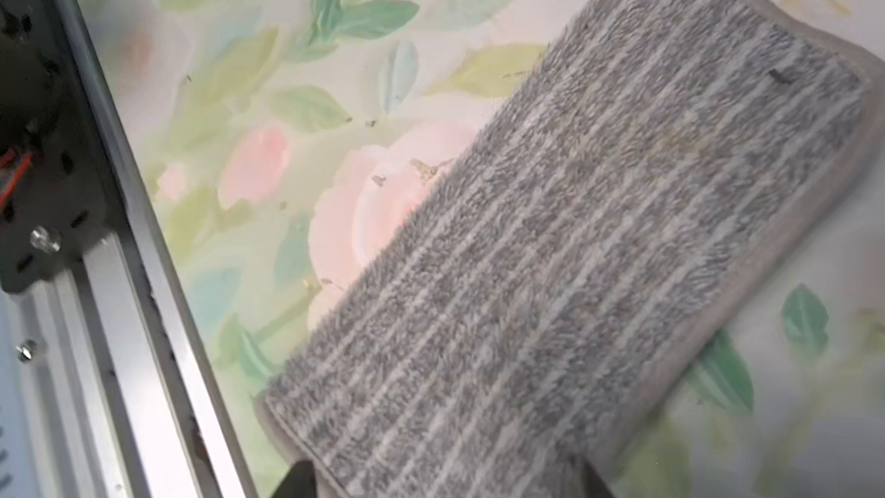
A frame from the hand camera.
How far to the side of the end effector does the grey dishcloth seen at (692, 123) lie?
10.1 centimeters right
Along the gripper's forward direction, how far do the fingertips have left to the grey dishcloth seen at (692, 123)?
12.5 centimeters
